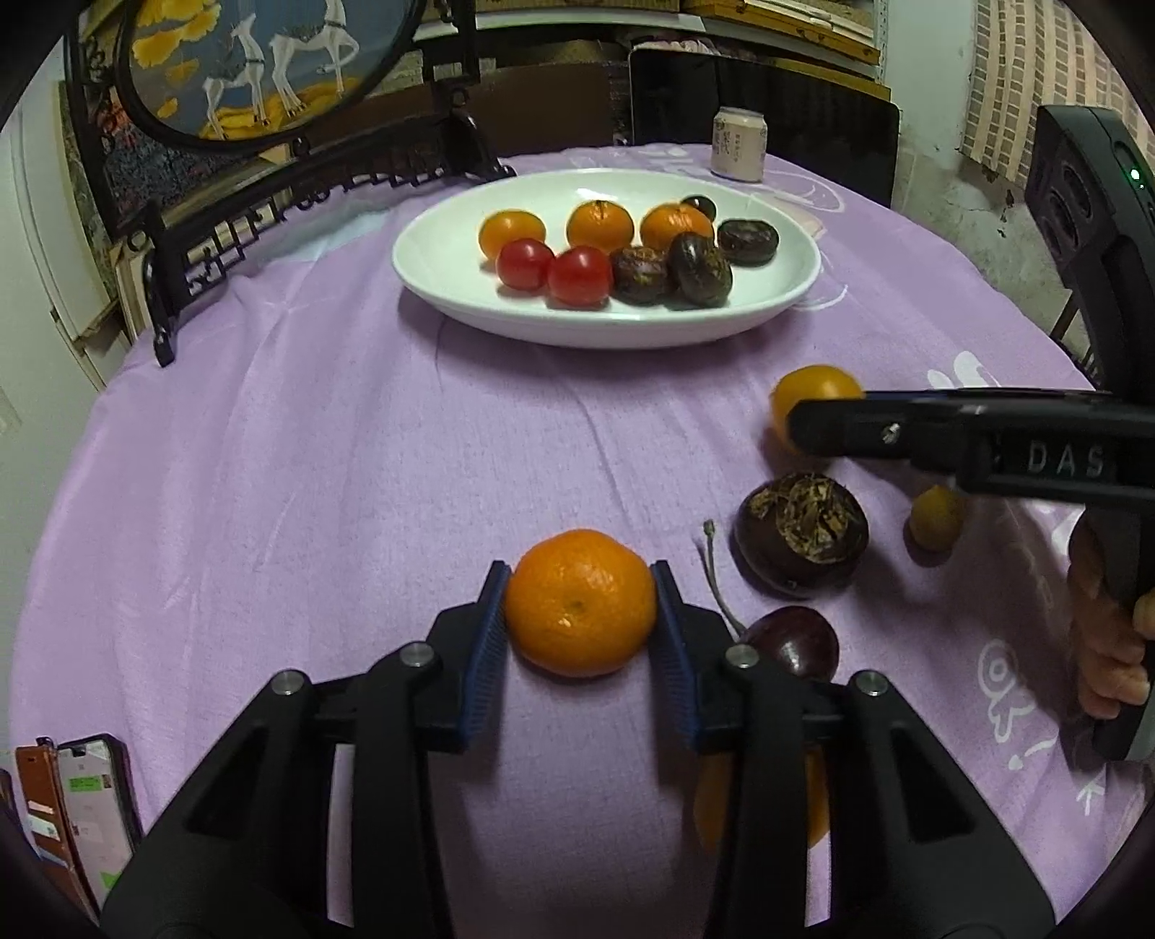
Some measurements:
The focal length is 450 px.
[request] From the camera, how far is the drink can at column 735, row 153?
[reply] 39.5 cm
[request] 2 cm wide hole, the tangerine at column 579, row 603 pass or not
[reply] no
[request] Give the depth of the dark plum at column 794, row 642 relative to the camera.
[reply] 9.2 cm
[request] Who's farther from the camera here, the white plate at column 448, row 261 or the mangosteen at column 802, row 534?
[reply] the white plate
